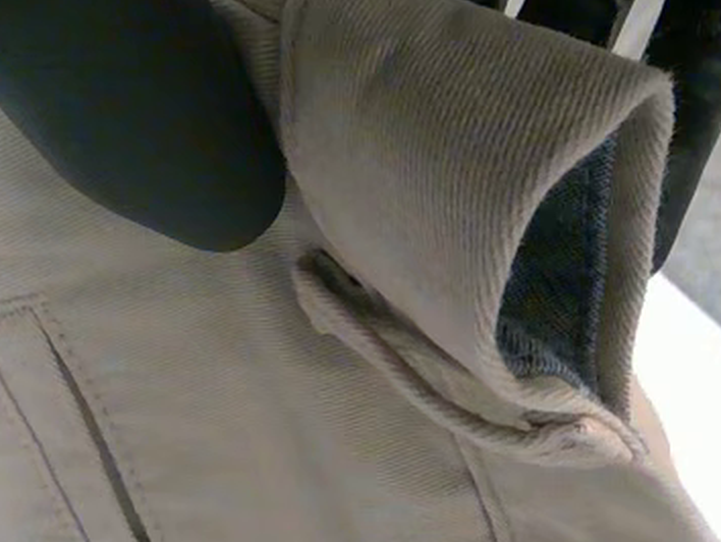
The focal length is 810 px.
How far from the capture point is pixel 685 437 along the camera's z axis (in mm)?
525

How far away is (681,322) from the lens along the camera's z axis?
2.152ft

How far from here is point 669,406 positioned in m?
0.544

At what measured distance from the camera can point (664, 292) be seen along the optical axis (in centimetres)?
68.5

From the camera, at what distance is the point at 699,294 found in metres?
0.696

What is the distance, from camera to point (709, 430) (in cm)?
54.6

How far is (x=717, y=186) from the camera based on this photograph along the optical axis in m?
0.675
